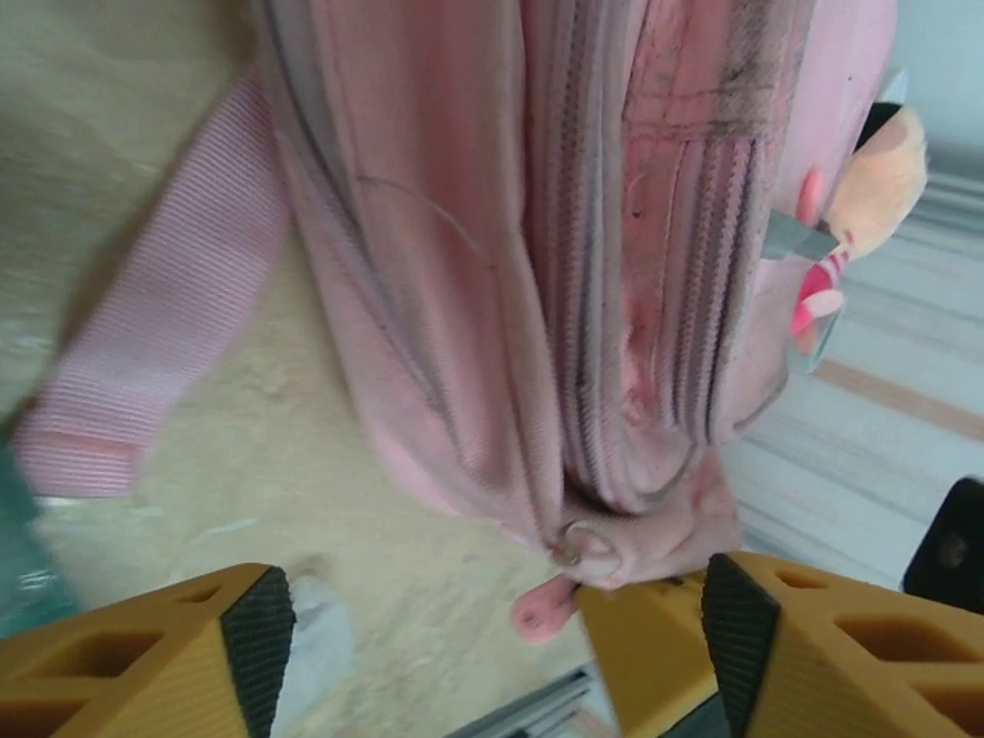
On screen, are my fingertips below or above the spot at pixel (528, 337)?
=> below
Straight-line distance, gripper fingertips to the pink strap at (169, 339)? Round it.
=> 9 cm
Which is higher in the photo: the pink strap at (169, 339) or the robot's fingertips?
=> the pink strap at (169, 339)
